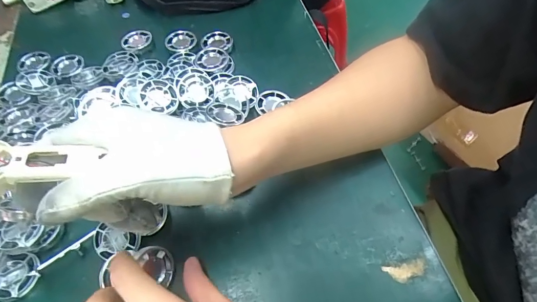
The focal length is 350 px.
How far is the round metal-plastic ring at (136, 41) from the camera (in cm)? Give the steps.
Endpoints: (120, 43), (152, 36)
Actual size ≈ 4.1 cm
Apparent size = √((152 - 120)² + (43 - 36)²) = 33 px
Distance from the camera = focal length · actual size / apparent size = 350 · 4.1 / 33 = 43.5 cm
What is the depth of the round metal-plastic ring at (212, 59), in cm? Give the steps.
Endpoints: (194, 59), (229, 59)
Actual size ≈ 4.1 cm
Apparent size = 229 - 194 = 35 px
Distance from the camera = focal length · actual size / apparent size = 350 · 4.1 / 35 = 41.0 cm
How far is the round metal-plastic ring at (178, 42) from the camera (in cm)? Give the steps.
Endpoints: (164, 41), (197, 41)
Actual size ≈ 4.2 cm
Apparent size = 197 - 164 = 33 px
Distance from the camera = focal length · actual size / apparent size = 350 · 4.2 / 33 = 44.5 cm
